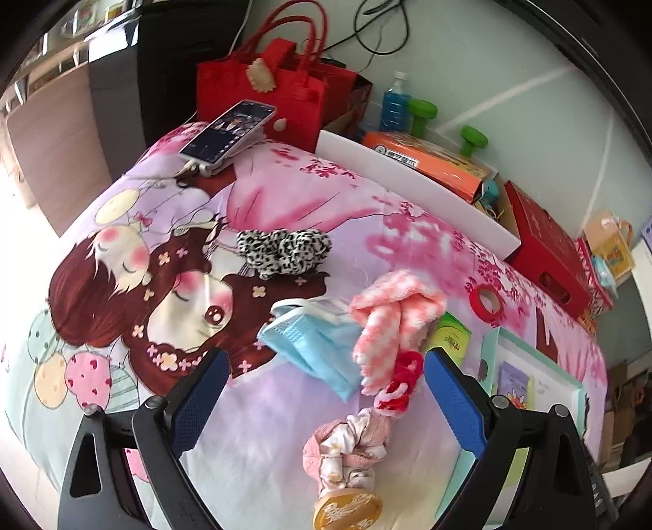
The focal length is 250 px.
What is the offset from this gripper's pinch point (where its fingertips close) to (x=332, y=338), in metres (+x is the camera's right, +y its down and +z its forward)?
(0.006, 0.009, 0.057)

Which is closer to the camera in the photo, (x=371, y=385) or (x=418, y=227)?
(x=371, y=385)

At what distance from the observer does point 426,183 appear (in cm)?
35.9

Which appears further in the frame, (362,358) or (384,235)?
(384,235)

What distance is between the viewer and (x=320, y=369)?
0.579ft

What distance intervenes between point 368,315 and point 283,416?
0.109m

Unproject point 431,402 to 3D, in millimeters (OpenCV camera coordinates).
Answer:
(105, 119, 210)

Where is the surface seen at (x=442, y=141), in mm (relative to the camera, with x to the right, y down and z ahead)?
(311, -368, 536)

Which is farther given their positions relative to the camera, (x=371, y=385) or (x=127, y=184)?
(x=127, y=184)

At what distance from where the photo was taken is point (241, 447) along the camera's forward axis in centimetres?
15.6

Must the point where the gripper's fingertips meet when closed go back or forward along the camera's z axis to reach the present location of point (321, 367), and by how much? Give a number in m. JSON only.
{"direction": "forward", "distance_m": 0.046}

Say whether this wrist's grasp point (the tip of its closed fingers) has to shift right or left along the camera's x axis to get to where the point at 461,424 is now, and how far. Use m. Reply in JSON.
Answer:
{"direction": "right", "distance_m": 0.050}

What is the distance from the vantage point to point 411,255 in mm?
302

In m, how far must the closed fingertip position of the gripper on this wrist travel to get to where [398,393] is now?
0.080

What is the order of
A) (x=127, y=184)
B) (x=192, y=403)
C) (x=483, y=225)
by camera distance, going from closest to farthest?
(x=192, y=403) < (x=127, y=184) < (x=483, y=225)

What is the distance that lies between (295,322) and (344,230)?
0.153 metres

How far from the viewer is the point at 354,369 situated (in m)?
0.184

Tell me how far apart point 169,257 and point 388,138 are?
1.368 ft

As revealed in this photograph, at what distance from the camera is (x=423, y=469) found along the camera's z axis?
0.172m

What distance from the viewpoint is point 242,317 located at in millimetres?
213

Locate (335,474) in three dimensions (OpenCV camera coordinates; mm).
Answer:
(7, 141, 143)

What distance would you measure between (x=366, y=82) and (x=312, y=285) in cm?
52.3

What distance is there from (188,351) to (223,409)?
0.189 ft

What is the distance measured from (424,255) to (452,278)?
0.049 m

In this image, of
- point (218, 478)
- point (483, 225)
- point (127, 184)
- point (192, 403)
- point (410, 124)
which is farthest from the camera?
point (410, 124)

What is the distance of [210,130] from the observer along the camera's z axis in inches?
11.83

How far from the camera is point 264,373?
193mm
